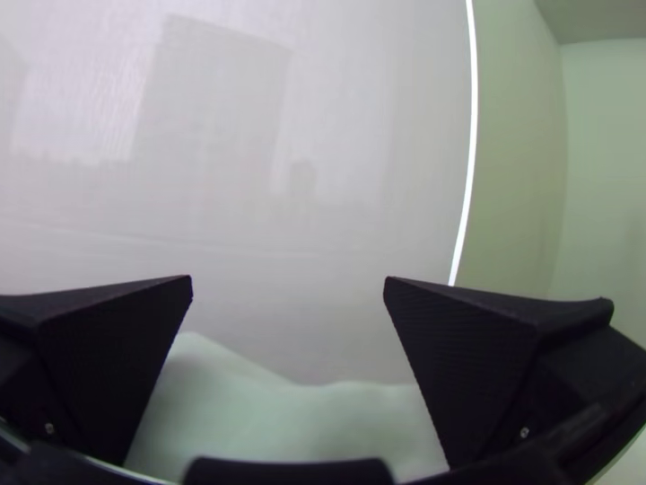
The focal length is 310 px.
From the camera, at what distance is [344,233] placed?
0.408 metres

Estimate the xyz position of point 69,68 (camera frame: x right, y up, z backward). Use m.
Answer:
(-0.247, 0.164, -0.188)

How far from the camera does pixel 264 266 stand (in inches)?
13.92

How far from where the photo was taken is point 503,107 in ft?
1.677

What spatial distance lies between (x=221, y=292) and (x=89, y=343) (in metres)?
0.290

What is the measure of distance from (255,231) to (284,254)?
49 mm

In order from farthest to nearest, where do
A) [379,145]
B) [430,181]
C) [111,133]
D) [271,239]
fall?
1. [430,181]
2. [379,145]
3. [271,239]
4. [111,133]

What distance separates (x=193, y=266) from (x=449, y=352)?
11.40 inches

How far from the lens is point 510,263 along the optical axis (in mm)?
549

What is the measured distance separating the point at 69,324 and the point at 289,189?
0.318 meters

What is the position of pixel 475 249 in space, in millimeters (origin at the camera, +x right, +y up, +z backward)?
(315, -21, -585)

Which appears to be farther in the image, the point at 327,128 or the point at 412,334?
the point at 327,128

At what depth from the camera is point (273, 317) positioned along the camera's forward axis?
37.2 centimetres

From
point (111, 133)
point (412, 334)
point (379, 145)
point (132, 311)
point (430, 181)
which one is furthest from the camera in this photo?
point (430, 181)

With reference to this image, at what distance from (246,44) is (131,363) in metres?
0.335

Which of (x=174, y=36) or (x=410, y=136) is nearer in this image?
(x=174, y=36)

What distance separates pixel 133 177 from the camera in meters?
0.254

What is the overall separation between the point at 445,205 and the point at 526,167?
0.672 feet

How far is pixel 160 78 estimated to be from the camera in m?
0.245

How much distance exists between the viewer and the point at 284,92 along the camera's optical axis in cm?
32.1

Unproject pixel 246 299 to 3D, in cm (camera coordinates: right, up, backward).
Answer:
(-8.8, -6.8, -34.8)

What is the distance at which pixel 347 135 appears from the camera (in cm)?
37.9

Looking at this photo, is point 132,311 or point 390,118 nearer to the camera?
point 132,311
